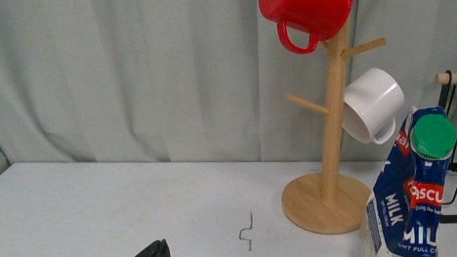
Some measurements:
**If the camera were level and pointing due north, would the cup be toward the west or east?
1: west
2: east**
2

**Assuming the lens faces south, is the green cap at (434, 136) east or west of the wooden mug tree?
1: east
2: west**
2

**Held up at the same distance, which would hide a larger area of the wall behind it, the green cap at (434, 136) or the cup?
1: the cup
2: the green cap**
1

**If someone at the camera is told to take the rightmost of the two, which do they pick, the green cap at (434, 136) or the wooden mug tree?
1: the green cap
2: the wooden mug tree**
1

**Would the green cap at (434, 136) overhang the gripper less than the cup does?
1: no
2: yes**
2

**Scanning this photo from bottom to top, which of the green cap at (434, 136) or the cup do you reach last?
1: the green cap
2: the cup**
2

